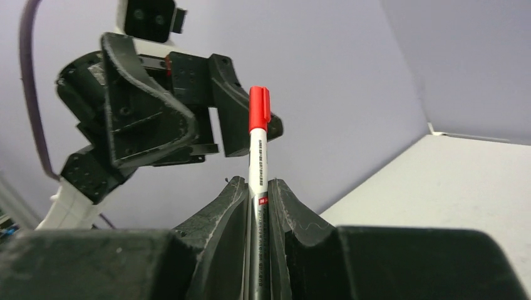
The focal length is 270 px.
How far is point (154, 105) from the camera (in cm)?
17.3
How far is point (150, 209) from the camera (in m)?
0.680
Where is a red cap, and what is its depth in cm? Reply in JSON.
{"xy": [258, 93], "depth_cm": 17.5}
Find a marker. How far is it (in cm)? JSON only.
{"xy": [257, 287], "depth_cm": 9.7}
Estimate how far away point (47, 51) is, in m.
0.567
